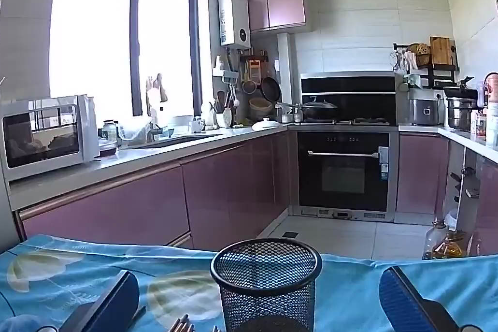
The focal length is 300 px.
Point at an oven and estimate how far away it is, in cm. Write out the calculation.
Position in the image: (348, 166)
Opposite edges: (344, 218), (348, 125)
Span in the image = √((348 - 344)² + (218 - 125)²) = 93 px
True span ≈ 77.3 cm
Distance from the camera = focal length × true span / span in the image = 300 × 77.3 / 93 = 249.4 cm
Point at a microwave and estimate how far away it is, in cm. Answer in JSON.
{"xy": [47, 134], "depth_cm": 80.4}
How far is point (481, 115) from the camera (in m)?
1.34
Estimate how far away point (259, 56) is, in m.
2.81
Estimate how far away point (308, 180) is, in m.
2.50
